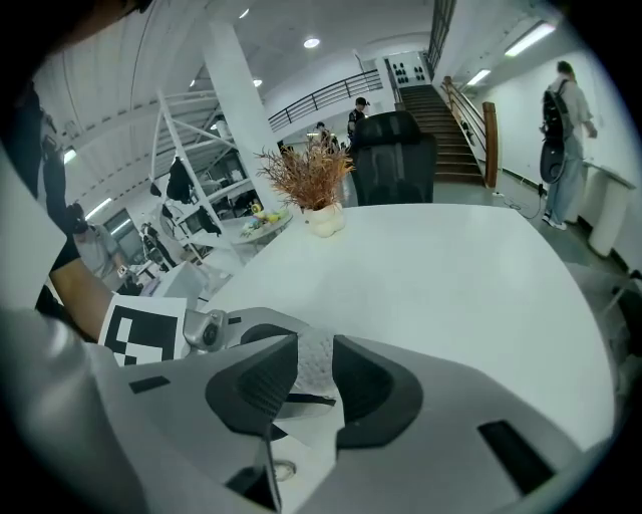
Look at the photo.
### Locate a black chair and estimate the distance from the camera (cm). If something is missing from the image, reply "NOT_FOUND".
(392, 162), 68.7 cm

